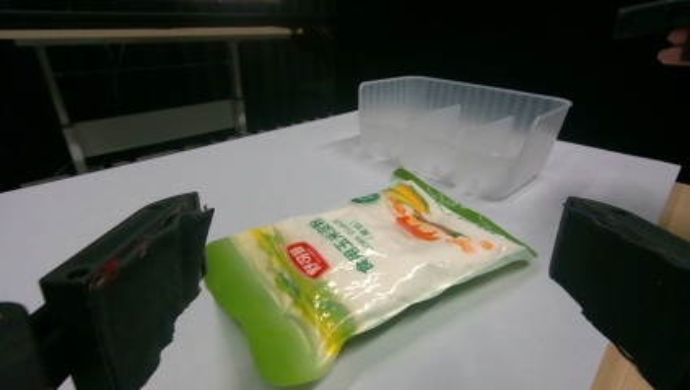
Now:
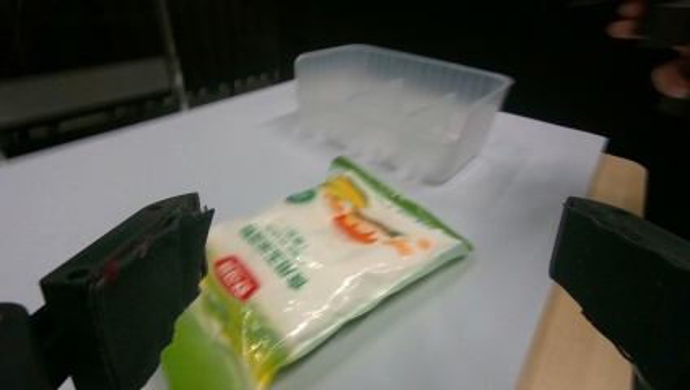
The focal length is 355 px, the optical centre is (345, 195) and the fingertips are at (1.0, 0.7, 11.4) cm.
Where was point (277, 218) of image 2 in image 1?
[344, 214]
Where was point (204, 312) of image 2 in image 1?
[277, 288]
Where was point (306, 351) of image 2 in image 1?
[373, 327]
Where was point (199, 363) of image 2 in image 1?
[273, 328]
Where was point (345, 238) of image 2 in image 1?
[409, 234]
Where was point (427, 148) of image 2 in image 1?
[485, 166]
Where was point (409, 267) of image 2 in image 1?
[473, 264]
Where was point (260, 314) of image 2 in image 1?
[330, 290]
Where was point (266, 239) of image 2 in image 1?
[334, 229]
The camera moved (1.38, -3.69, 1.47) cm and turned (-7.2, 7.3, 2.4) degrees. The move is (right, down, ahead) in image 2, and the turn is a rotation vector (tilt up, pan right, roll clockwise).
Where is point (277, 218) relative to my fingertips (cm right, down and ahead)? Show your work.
In image 1: (344, 214)
Lens distortion: small
With the camera's turn undone = (344, 214) rotated by (7.2, -7.3, -2.4) degrees = (298, 170)
Parallax in y = 170 - 218 = -48 px
Pixels from centre = 170 - 195 = -25 px
Depth = (focal length · move down - pixels from centre · move ahead) / parallax = (355 · (-3.69) - (-25) · 1.47) / (-48) = (-1309.95 - (-36.75)) / (-48) = -1273.2 / (-48) = 26.5 cm
Right of the camera = (x - centre x) · depth / focal length = (277 - 345) · 26.5 / 355 = -5.1 cm
Down from the camera = (y - centre y) · depth / focal length = (218 - 195) · 26.5 / 355 = 1.7 cm
Offset = (right, down, depth) - fingertips = (-5.1, 1.7, 26.5) - (1.0, 0.7, 11.4) = (-6.1, 1.0, 15.1) cm
Would the fingertips close on that exact spot? no
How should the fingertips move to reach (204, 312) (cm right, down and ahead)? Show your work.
In image 1: (277, 288)
Lens distortion: small
With the camera's turn undone = (277, 288) rotated by (7.2, -7.3, -2.4) degrees = (234, 247)
Parallax in y = 247 - 312 = -65 px
Pixels from centre = 247 - 195 = 52 px
Depth = (focal length · move down - pixels from centre · move ahead) / parallax = (355 · (-3.69) - 52 · 1.47) / (-65) = (-1309.95 - 76.44) / (-65) = -1386.39 / (-65) = 21.3 cm
Right of the camera ≈ -8.6 cm
Down from the camera ≈ 7.2 cm
Offset = (right, down, depth) - fingertips = (-8.6, 7.2, 21.3) - (1.0, 0.7, 11.4) = (-9.6, 6.5, 9.9) cm
Would the fingertips close on that exact spot? no
